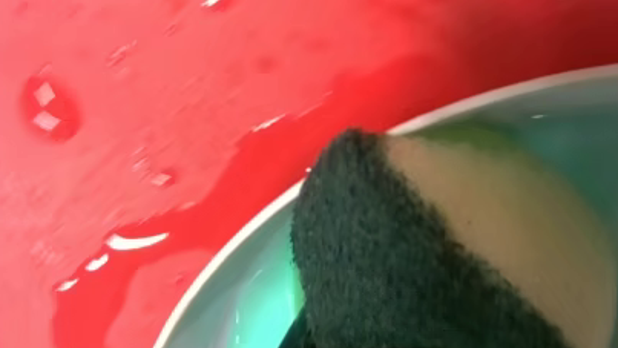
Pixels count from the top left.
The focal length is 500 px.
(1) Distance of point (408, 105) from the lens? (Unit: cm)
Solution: About 9.0 centimetres.
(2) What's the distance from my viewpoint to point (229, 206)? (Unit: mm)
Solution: Depth: 103 millimetres.
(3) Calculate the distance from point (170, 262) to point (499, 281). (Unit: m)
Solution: 0.069 metres or so.
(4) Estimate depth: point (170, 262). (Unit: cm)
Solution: It's about 10.9 centimetres away.
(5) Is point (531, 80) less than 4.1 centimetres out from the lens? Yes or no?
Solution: No.
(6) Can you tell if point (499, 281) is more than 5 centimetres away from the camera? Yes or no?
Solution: Yes.
